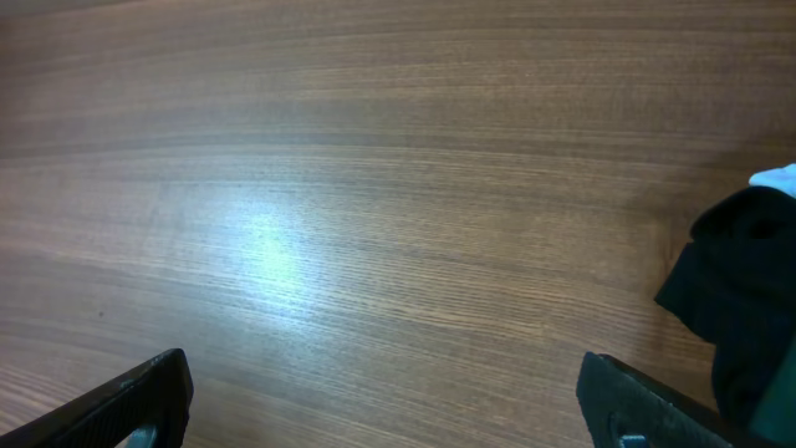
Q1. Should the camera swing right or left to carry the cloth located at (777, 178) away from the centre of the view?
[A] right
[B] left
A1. [B]

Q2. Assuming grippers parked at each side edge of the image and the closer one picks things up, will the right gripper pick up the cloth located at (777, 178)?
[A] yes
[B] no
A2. [A]

